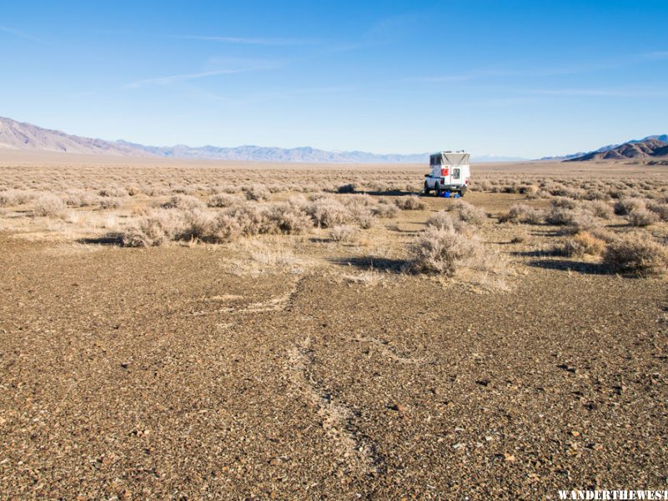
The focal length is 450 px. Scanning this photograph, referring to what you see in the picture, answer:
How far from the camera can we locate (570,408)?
4154 mm

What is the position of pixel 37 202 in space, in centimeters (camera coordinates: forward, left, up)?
(1863, 1211, 198)

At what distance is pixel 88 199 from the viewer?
928 inches

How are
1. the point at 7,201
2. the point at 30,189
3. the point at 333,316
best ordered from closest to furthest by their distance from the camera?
1. the point at 333,316
2. the point at 7,201
3. the point at 30,189

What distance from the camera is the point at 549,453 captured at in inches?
137

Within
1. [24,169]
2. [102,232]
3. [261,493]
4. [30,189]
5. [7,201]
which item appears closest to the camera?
[261,493]

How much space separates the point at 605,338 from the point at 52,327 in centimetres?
731

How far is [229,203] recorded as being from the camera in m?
23.4

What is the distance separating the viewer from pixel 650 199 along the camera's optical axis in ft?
80.0

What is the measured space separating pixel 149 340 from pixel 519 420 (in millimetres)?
4282

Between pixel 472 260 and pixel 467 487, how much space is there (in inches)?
273

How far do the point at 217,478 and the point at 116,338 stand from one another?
3196mm

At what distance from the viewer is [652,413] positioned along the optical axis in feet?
13.4

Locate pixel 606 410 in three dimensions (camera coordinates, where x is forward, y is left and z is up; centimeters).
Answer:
(412, -248, -145)

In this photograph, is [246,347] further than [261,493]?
Yes

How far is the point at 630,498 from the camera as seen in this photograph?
3.09 metres

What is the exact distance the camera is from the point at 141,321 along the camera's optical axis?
637 cm

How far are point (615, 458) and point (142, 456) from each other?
3.57 m

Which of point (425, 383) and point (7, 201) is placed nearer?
point (425, 383)

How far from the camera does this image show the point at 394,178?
59.1m

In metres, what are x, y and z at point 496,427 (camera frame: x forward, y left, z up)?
(3.85, -1.38, -1.50)

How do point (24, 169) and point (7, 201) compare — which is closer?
point (7, 201)

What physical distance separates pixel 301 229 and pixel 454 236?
6152mm
